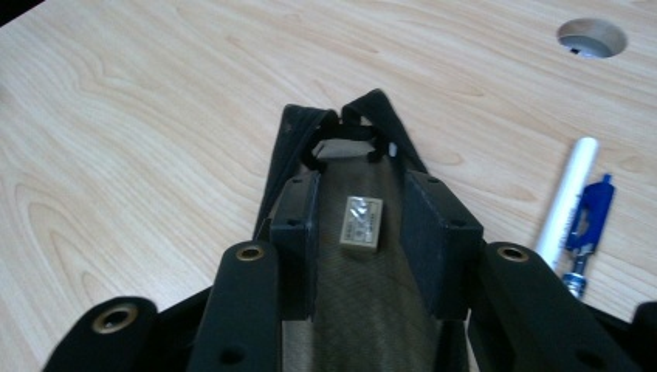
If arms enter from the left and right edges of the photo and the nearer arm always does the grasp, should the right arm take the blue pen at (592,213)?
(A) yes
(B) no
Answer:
A
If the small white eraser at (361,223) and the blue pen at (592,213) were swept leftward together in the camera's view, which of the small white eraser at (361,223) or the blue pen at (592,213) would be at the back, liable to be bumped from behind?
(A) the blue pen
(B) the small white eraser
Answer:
A
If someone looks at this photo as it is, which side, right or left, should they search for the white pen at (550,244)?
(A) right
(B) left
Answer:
A
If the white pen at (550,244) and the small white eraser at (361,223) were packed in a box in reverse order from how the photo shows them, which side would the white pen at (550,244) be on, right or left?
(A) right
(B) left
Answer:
B
